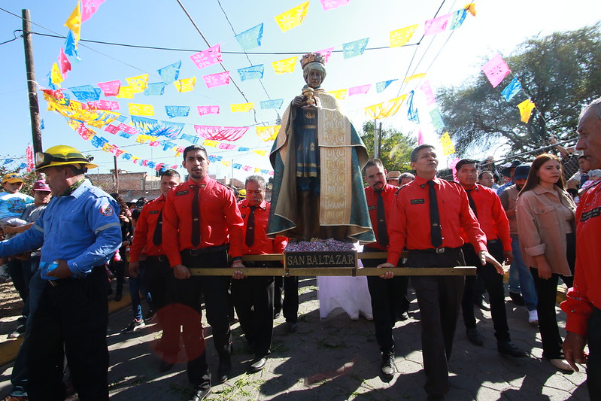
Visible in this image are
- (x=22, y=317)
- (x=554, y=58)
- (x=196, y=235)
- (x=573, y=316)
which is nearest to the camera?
(x=573, y=316)

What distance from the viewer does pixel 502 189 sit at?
5.40 m

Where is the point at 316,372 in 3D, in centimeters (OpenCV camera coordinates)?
(16, 175, 313)

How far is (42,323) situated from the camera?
242 cm

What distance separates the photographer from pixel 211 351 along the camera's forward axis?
12.5 ft

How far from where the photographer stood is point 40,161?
2.53 m

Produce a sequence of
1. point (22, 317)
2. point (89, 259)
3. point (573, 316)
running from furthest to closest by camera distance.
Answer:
point (22, 317), point (89, 259), point (573, 316)

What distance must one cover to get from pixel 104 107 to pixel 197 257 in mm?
6417

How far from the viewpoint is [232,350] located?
3746 mm

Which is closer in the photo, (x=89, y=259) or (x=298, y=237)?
(x=89, y=259)

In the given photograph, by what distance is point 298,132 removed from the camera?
127 inches

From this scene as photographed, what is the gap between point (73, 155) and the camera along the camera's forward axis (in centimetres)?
263

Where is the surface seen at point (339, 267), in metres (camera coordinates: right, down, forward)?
(0.34, 0.58, 2.67)

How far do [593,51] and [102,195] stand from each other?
80.0 feet

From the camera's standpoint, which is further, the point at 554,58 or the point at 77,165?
the point at 554,58

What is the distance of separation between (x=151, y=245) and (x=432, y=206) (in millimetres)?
3322

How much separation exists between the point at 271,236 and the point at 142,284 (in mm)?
3182

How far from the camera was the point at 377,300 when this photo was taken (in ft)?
10.8

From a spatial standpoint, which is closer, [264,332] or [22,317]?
[264,332]

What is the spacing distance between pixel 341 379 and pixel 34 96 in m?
8.89

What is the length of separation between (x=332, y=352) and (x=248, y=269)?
163 cm

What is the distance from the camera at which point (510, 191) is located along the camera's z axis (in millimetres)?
4734

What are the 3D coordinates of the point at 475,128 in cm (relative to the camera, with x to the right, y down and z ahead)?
(1204, -498, 2127)
